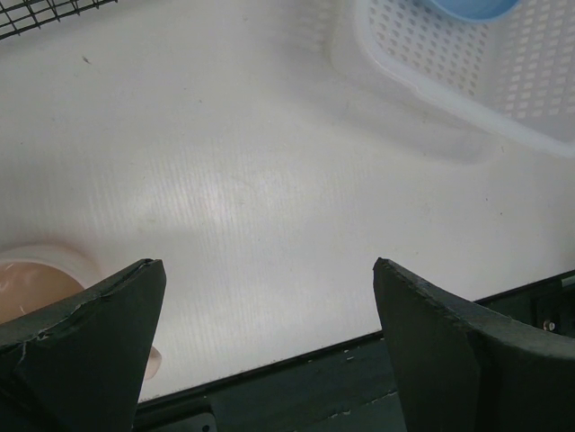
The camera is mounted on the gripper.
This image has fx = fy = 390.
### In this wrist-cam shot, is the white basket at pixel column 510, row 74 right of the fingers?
Yes

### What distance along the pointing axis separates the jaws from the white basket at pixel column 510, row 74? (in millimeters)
301 millimeters or so.

